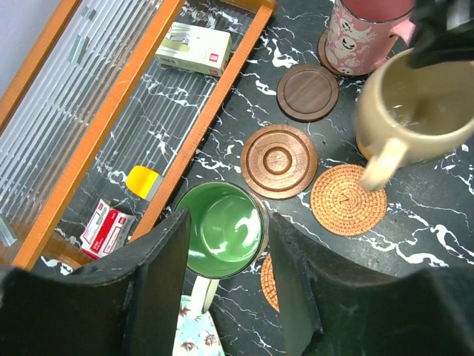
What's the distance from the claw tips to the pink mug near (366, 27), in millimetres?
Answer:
Right now, the pink mug near (366, 27) is 287 millimetres from the gripper tips.
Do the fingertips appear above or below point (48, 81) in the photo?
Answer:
The fingertips appear below point (48, 81) in the photo.
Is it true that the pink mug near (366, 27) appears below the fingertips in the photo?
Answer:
No.
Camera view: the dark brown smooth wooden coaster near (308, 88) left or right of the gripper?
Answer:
With the gripper as reference, the dark brown smooth wooden coaster near (308, 88) sits to the right.
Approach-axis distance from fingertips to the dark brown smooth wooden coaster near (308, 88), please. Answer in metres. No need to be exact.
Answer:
The along-axis distance from the fingertips to the dark brown smooth wooden coaster near (308, 88) works out to 0.30 metres.
